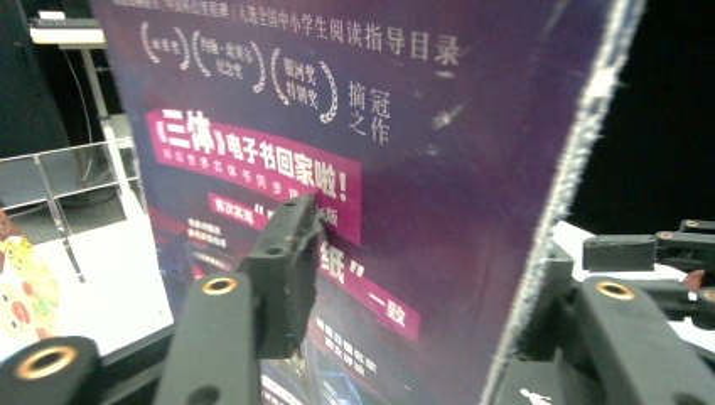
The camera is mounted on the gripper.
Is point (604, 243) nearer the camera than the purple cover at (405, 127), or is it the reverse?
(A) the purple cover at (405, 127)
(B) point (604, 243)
(A)
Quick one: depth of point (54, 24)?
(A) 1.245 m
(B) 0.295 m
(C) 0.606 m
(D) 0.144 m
(A)
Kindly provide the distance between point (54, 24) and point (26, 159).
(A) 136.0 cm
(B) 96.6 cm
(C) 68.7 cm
(A)
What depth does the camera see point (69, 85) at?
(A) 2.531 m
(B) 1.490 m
(B)
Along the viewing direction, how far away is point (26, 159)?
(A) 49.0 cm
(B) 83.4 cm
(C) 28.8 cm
(C)
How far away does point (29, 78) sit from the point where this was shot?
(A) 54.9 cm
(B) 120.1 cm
(B)
